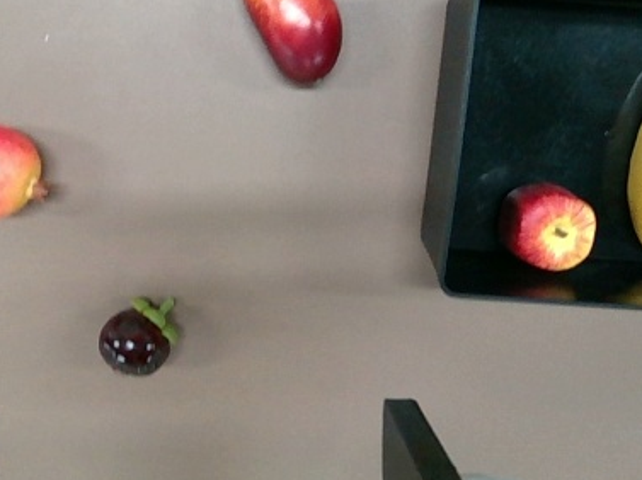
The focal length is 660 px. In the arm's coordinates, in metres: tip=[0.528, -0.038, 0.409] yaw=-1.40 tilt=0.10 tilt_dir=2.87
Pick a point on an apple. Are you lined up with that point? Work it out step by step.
Apple: pixel (547, 227)
Spot straight below the gripper: (242, 152)
Error right in the picture ≈ 0.239 m
Error up in the picture ≈ -0.053 m
Picture right, in the arm's axes = (cos(yaw), sin(yaw)) = (cos(-1.40), sin(-1.40)) = (0.170, -0.985)
Picture up, in the arm's axes = (-sin(yaw), cos(yaw)) = (0.985, 0.170)
Move = error right * picture right + error up * picture up = 0.239 * (0.170, -0.985) + (-0.053) * (0.985, 0.170) = (-0.012, -0.244) m
Goal = tip + move = (0.528, -0.038) + (-0.012, -0.244) = (0.516, -0.282) m
Length of the move = sqrt((-0.012)^2 + (-0.244)^2) = 0.244 m
Lined up (within 0.02 m)? 0.244 >= 0.02, so no
